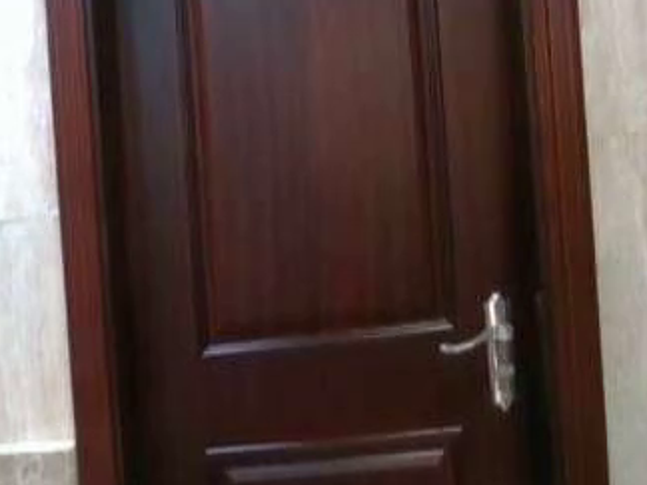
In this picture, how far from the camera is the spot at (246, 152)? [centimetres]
115.3 centimetres
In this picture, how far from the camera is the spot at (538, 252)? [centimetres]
105.3 centimetres
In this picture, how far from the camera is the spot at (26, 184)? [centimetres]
107.2 centimetres
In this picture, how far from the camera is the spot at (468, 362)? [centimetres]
112.6 centimetres
